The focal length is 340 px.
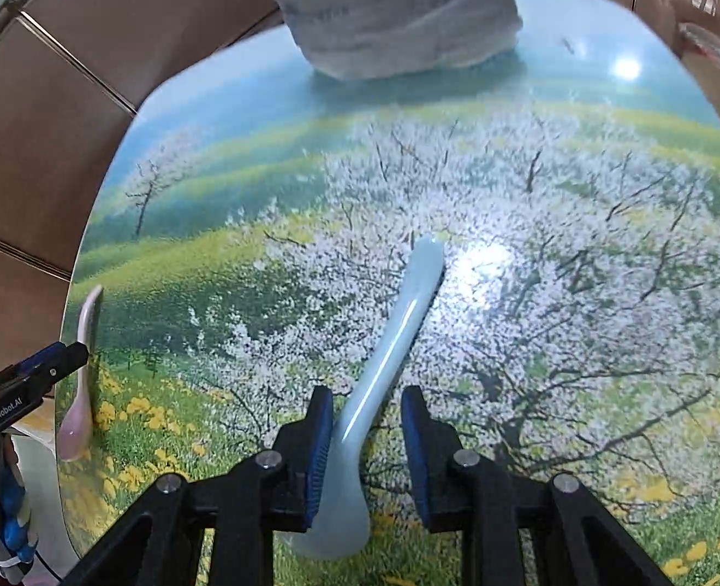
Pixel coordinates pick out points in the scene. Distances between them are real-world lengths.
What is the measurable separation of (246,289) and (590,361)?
166mm

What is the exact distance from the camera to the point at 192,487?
65mm

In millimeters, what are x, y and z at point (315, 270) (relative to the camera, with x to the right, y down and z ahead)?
(-21, -11, 160)

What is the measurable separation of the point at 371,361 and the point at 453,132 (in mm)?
125

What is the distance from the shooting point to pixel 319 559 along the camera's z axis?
115 mm

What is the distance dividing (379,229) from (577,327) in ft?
0.324

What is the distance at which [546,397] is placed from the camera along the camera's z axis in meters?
0.111

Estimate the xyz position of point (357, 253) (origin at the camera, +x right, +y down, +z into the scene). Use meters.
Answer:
(-0.001, -0.018, 0.155)

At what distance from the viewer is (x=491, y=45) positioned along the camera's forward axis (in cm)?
15.1

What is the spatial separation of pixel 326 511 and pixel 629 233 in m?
0.179

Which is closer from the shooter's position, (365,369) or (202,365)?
(365,369)

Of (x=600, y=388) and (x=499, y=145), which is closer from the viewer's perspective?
(x=600, y=388)

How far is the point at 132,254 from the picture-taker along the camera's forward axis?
0.220m

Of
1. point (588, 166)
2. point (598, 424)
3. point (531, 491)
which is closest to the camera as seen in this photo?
point (531, 491)

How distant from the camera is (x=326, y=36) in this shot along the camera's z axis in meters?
0.155

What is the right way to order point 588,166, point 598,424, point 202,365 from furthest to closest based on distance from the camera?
point 202,365 > point 588,166 > point 598,424

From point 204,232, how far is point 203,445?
129 millimetres

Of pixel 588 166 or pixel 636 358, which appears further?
pixel 588 166

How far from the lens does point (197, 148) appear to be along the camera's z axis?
233 mm

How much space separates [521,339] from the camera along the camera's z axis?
0.121 m

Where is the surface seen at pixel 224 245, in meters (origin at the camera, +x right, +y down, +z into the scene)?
(-0.080, -0.028, 0.186)

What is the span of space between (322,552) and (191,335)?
0.439 ft

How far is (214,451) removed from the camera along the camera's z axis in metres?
0.149
